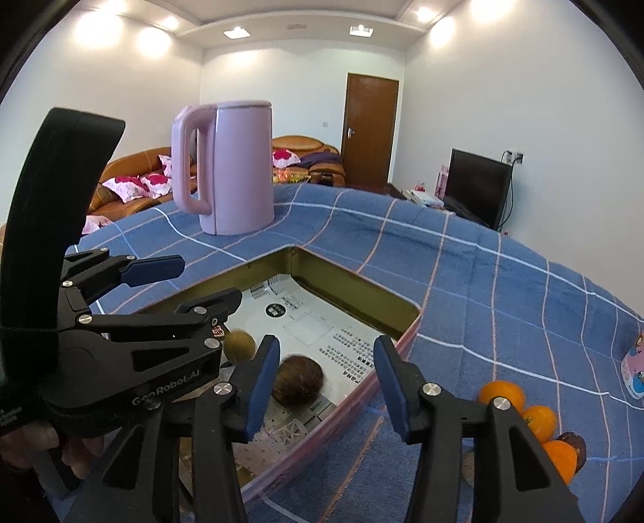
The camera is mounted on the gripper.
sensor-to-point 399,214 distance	0.35 m
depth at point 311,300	0.25 m
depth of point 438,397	0.07 m
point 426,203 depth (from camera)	1.87 m
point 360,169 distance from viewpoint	4.02 m
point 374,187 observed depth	4.20 m
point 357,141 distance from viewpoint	3.76 m
